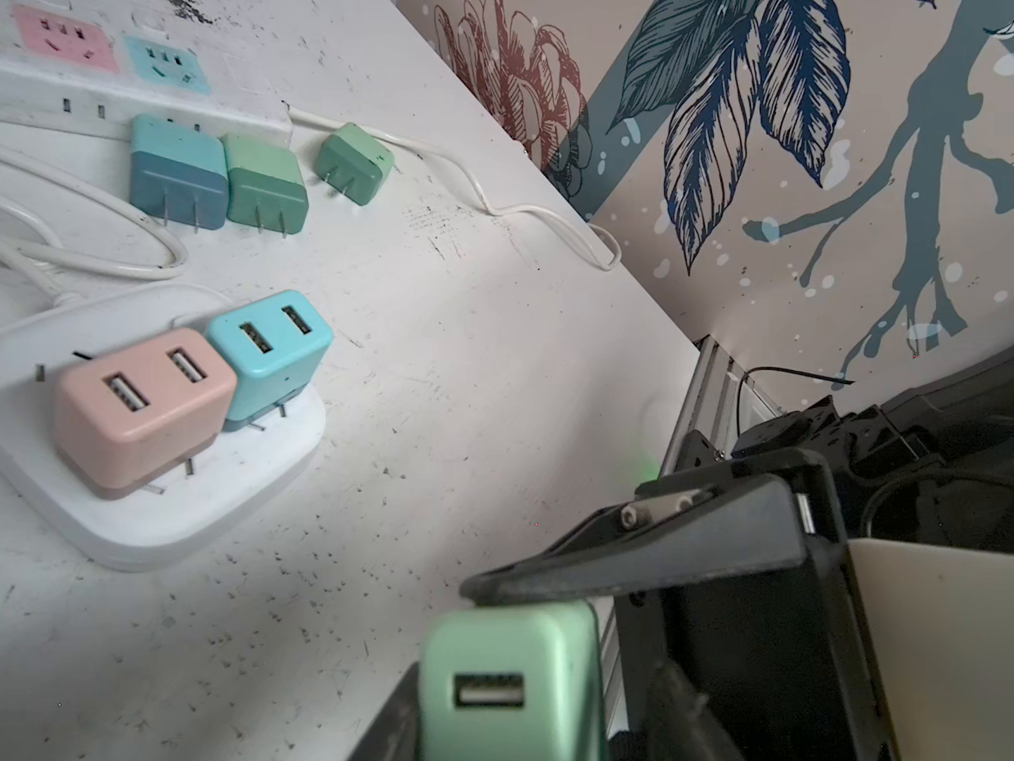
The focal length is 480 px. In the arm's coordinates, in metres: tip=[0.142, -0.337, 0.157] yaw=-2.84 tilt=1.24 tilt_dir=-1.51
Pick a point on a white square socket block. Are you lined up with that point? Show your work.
White square socket block: at (15, 344)
Spot straight below the gripper: (537, 686)
Error right in the picture: about -0.144 m
Error up in the picture: about 0.106 m
Picture right, in the arm's axes = (cos(yaw), sin(yaw)) = (cos(-2.84), sin(-2.84)) = (-0.955, -0.297)
Picture up, in the arm's axes = (-sin(yaw), cos(yaw)) = (0.297, -0.955)
Move = error right * picture right + error up * picture up = -0.144 * (-0.955, -0.297) + 0.106 * (0.297, -0.955) = (0.169, -0.058) m
New position = tip + move = (0.142, -0.337) + (0.169, -0.058) = (0.311, -0.395) m
Distance to move = sqrt(0.169^2 + (-0.058)^2) = 0.179 m
Lined up (within 0.02 m)? 0.179 >= 0.02, so no
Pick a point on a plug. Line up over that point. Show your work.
Plug: at (512, 717)
Spot straight below the gripper: (537, 686)
Error right in the picture: about -0.014 m
Error up in the picture: about -0.008 m
Picture right, in the arm's axes = (cos(yaw), sin(yaw)) = (cos(-2.84), sin(-2.84)) = (-0.955, -0.297)
Picture up, in the arm's axes = (-sin(yaw), cos(yaw)) = (0.297, -0.955)
Move = error right * picture right + error up * picture up = -0.014 * (-0.955, -0.297) + (-0.008) * (0.297, -0.955) = (0.011, 0.012) m
New position = tip + move = (0.142, -0.337) + (0.011, 0.012) = (0.153, -0.325) m
Distance to move = sqrt(0.011^2 + 0.012^2) = 0.016 m
Lined up to begin with (within 0.02 m)? 0.016 < 0.02, so yes
